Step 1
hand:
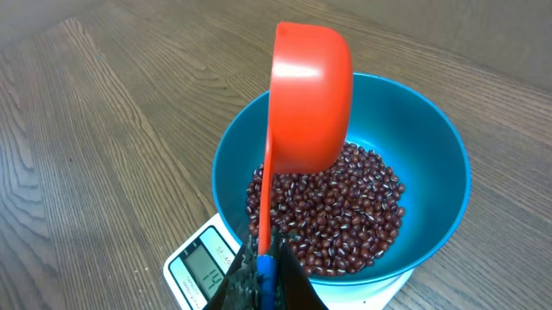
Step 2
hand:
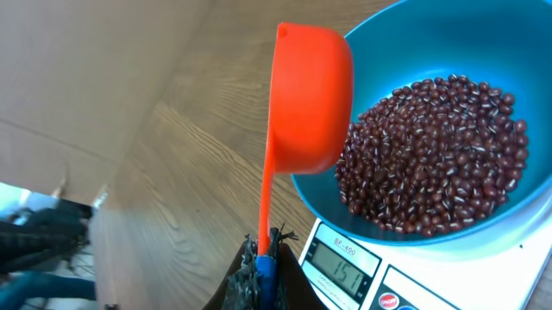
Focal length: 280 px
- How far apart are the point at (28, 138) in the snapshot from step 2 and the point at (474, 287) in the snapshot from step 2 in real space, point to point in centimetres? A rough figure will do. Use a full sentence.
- From the point at (28, 138) in the snapshot from step 2 to the point at (474, 287) in the snapshot from step 2 it is 91 centimeters.
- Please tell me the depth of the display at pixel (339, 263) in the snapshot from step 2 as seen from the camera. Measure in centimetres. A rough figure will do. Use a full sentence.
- The distance between the lens and the display at pixel (339, 263) in the snapshot from step 2 is 24 centimeters.
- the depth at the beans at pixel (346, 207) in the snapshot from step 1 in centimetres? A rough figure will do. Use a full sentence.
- The depth of the beans at pixel (346, 207) in the snapshot from step 1 is 22 centimeters.
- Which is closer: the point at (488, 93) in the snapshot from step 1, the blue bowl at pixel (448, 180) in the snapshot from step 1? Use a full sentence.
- Of the two, the point at (488, 93) in the snapshot from step 1 and the blue bowl at pixel (448, 180) in the snapshot from step 1, the one nearest the camera is the blue bowl at pixel (448, 180) in the snapshot from step 1.
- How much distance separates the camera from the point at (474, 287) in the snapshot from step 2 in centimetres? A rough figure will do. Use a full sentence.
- The depth of the point at (474, 287) in the snapshot from step 2 is 17 centimeters.
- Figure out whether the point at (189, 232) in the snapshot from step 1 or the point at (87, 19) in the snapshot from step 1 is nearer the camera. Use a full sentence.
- The nearer to the camera, of the point at (87, 19) in the snapshot from step 1 and the point at (189, 232) in the snapshot from step 1, is the point at (189, 232) in the snapshot from step 1.
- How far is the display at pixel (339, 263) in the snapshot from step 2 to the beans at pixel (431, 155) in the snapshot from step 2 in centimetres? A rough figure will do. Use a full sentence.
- The distance separating the display at pixel (339, 263) in the snapshot from step 2 and the beans at pixel (431, 155) in the snapshot from step 2 is roughly 12 centimeters.
